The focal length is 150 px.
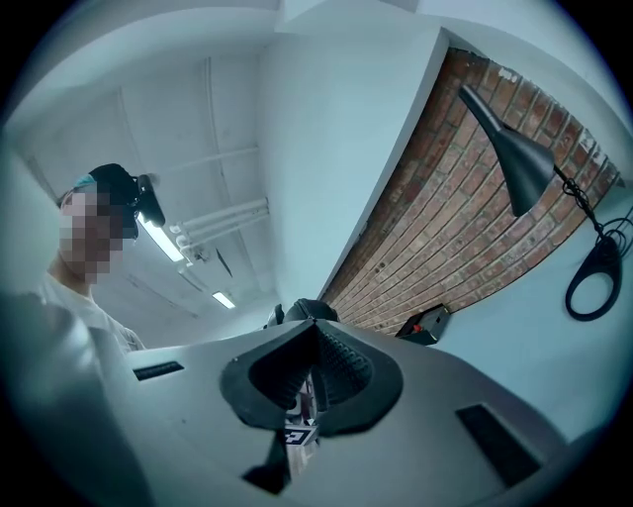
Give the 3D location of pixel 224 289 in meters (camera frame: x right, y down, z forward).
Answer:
(-2.359, 1.053, 3.447)

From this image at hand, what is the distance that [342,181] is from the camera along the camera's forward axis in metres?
0.756

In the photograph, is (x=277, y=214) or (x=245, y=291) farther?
(x=245, y=291)

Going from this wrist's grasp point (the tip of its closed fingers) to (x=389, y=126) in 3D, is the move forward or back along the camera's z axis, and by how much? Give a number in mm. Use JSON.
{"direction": "forward", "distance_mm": 320}

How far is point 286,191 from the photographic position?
143.9cm

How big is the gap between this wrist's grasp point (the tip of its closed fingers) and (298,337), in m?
0.020

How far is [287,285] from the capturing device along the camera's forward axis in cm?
288.0

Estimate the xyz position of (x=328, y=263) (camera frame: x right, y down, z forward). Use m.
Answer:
(0.108, 0.122, 1.209)

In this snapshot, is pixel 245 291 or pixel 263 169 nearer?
pixel 263 169

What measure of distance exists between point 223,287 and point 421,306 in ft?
13.147

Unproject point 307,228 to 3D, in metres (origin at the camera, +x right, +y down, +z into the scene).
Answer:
(-0.076, -0.185, 1.330)

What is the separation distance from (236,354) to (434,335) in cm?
76.0

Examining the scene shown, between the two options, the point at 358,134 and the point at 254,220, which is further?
the point at 254,220

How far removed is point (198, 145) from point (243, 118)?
0.632 meters

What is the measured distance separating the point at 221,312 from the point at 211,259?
101.21 inches

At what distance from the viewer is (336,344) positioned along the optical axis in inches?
3.17

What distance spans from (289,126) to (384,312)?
1.593m

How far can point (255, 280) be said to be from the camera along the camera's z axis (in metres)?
3.980

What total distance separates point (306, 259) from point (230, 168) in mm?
1630

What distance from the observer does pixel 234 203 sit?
7.197ft

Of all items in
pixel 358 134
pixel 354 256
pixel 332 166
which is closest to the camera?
pixel 358 134

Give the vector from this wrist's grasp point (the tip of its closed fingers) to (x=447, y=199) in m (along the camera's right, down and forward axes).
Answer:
(0.521, -0.245, 0.350)

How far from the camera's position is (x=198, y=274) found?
2547 millimetres

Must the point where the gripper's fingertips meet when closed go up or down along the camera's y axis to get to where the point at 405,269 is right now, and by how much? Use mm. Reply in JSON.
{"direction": "down", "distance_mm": 62}

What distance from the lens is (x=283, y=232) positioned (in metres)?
1.951

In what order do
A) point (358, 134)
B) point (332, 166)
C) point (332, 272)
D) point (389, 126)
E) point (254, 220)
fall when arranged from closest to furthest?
point (389, 126) < point (358, 134) < point (332, 166) < point (332, 272) < point (254, 220)

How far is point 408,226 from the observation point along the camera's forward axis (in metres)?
0.649
